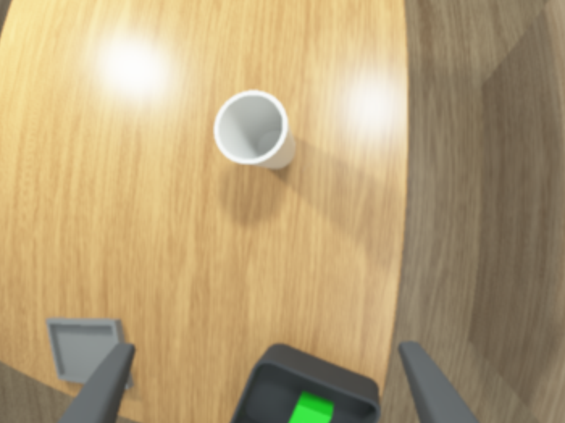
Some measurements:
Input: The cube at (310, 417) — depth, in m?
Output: The image puts the cube at (310, 417) at a depth of 0.382 meters.
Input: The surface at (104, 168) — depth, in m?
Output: The image puts the surface at (104, 168) at a depth of 0.501 meters.
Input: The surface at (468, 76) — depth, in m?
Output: The image puts the surface at (468, 76) at a depth of 1.089 meters.
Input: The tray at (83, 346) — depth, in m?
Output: The image puts the tray at (83, 346) at a depth of 0.499 meters.
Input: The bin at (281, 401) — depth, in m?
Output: The image puts the bin at (281, 401) at a depth of 0.431 meters.
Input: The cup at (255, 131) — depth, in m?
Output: The image puts the cup at (255, 131) at a depth of 0.427 meters.
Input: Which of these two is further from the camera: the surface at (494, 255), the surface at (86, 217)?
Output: Of the surface at (494, 255) and the surface at (86, 217), the camera is farther from the surface at (494, 255).
